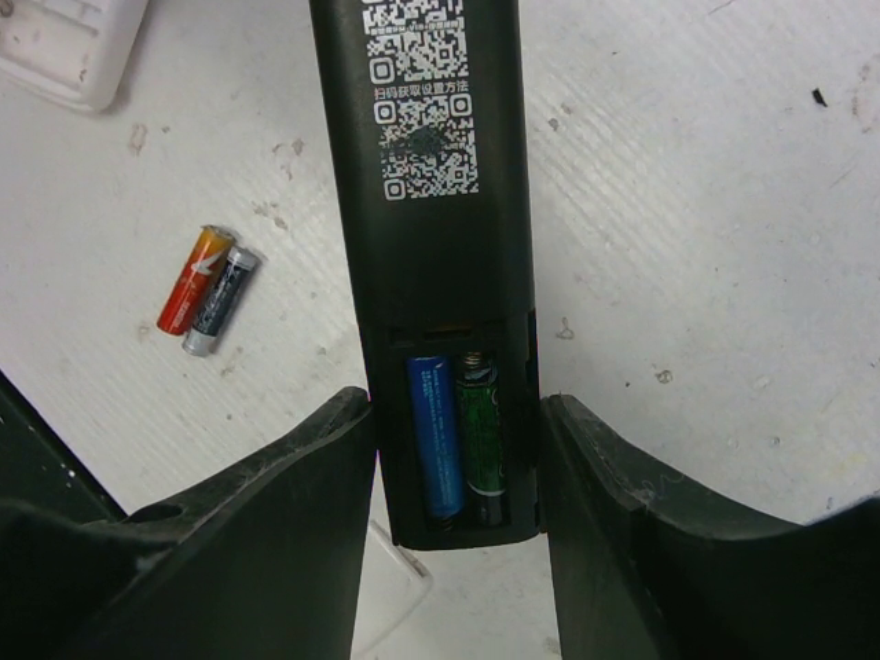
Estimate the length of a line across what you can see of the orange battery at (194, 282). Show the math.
Real span: about 4.3 cm
Edges: (169, 333), (221, 229)
Apparent span = sqrt((221 - 169)^2 + (333 - 229)^2) = 116 px
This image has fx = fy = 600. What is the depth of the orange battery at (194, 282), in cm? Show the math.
Depth = focal length * real span / apparent span = 600 * 4.3 / 116 = 22.2 cm
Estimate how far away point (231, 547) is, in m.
0.057
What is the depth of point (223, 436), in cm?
22.9
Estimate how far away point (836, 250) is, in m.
0.196
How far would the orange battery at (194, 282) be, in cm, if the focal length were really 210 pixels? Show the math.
Depth = focal length * real span / apparent span = 210 * 4.3 / 116 = 7.8 cm
